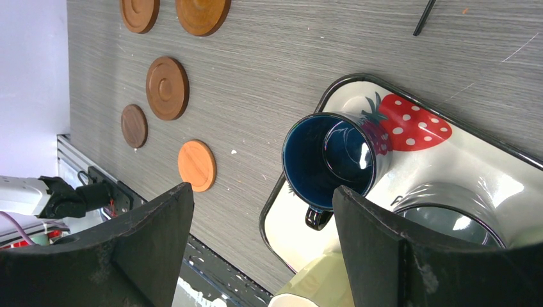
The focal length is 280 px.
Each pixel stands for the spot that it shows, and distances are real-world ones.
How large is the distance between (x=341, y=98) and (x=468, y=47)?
0.121 m

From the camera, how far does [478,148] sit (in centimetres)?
24.8

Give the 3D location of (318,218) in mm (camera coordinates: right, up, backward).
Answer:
(49, -60, -272)

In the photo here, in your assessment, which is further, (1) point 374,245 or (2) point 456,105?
(2) point 456,105

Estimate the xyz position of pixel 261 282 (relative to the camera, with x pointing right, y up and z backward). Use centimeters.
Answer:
(-1.0, -19.9, -43.7)

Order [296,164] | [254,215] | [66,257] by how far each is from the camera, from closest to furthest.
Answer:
[66,257] < [296,164] < [254,215]

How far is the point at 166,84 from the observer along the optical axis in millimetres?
481

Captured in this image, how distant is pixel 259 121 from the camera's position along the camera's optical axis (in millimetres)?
390

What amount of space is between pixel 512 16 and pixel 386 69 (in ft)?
0.334

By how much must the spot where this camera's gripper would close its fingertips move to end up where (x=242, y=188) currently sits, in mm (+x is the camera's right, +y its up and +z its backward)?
(-37, -31, -279)

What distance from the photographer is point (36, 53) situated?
70.6 cm

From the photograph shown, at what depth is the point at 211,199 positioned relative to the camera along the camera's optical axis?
472 mm

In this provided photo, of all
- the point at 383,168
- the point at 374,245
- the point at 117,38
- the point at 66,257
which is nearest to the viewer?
the point at 66,257

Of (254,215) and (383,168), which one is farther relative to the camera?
(254,215)

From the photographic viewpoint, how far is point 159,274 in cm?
10.4

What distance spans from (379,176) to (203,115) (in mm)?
302

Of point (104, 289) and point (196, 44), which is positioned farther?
point (196, 44)

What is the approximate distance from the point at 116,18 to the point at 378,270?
65.2 cm

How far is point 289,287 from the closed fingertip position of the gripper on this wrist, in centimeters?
16.6

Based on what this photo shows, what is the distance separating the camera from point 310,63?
0.333 m

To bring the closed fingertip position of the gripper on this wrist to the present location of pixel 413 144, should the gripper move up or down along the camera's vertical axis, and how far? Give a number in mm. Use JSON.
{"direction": "up", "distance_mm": 30}

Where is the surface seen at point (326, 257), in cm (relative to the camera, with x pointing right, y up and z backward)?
(7.1, -12.1, -33.2)

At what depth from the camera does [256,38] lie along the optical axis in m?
0.370

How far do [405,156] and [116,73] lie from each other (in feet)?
1.883

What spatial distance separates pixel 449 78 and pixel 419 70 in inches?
1.06

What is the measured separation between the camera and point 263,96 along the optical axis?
37.9cm

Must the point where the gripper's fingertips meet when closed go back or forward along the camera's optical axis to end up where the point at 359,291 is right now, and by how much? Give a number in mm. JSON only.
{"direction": "back", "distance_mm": 41}
